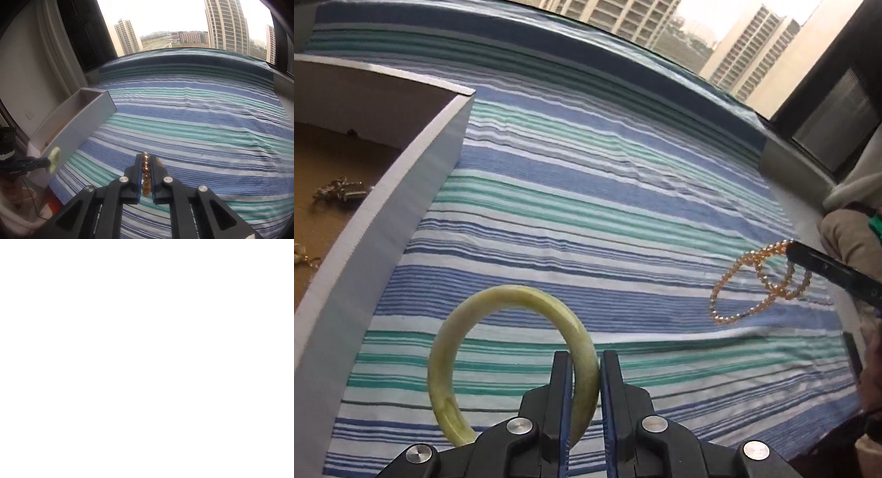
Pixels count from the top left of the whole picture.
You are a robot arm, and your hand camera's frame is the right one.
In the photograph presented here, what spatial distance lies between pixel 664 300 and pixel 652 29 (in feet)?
2.551

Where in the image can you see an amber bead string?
(756, 287)

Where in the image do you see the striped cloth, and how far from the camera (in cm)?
(597, 180), 48.0 cm

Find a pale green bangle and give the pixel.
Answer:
[499,356]

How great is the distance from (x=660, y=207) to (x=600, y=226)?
13.9 cm

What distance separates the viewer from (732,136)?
0.839 m

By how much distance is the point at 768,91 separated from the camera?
36.98 inches

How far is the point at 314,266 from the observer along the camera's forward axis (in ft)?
0.717

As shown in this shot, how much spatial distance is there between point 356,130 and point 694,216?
1.715 ft

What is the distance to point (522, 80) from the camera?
0.609 meters

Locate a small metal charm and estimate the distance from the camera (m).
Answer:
(340, 191), 0.268 m

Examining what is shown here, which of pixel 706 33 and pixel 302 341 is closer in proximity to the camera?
pixel 302 341

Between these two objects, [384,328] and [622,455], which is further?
[384,328]

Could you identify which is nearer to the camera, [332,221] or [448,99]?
[332,221]

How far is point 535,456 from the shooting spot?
67 mm

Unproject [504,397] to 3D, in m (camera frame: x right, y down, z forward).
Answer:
(-0.067, 0.124, 0.233)

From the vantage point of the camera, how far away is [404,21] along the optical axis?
1.552ft

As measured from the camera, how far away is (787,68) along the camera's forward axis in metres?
0.875

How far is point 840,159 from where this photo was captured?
1.166 meters

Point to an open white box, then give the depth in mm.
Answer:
[383,222], 198 mm

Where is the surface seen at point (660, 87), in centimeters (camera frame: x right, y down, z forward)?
(17.2, -36.3, 71.5)

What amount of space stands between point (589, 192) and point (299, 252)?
0.361 meters
